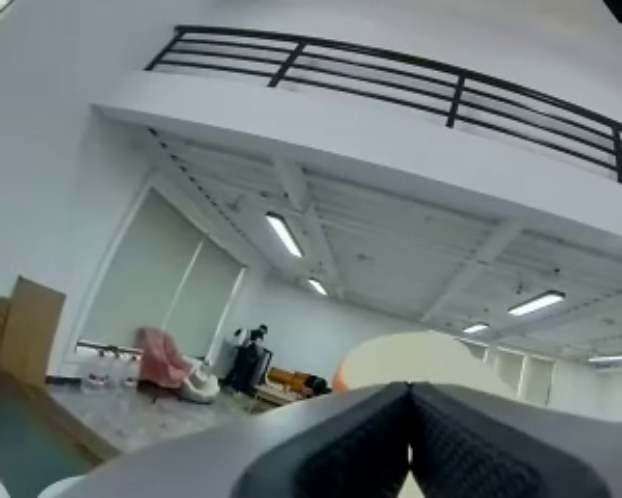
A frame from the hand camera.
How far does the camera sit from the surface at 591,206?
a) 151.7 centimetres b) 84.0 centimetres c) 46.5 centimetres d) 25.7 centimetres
a)
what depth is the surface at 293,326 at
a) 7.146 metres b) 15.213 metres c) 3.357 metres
a)
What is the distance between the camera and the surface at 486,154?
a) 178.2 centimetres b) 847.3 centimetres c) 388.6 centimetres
a)
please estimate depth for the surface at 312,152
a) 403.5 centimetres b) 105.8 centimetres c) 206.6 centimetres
c)
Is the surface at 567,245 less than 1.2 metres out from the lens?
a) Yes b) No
b)
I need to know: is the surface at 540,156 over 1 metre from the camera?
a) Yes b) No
a)
